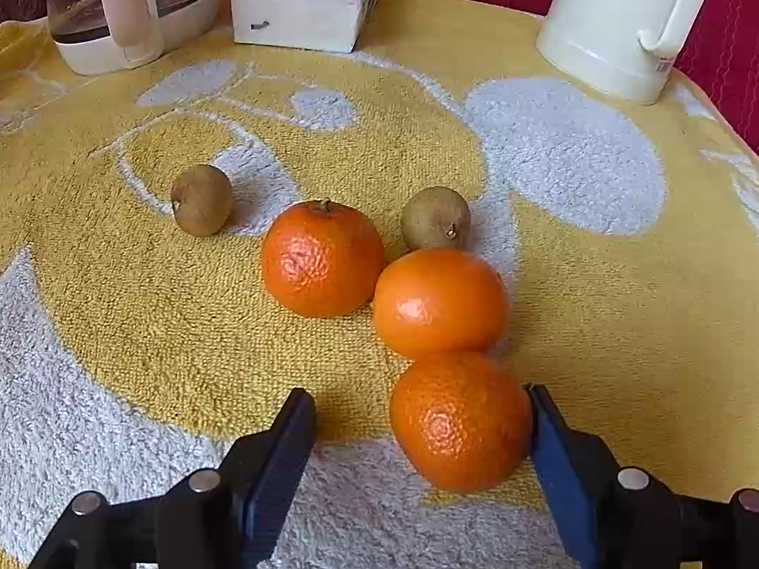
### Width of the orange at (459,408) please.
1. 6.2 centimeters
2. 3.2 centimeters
2

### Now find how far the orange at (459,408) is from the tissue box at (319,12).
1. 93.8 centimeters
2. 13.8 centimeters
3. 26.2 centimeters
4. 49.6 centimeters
3

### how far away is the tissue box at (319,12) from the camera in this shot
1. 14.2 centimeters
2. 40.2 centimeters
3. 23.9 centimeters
3

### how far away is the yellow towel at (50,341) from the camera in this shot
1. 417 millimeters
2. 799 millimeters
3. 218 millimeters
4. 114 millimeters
4

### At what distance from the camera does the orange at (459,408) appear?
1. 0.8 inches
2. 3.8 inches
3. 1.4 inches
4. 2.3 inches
2

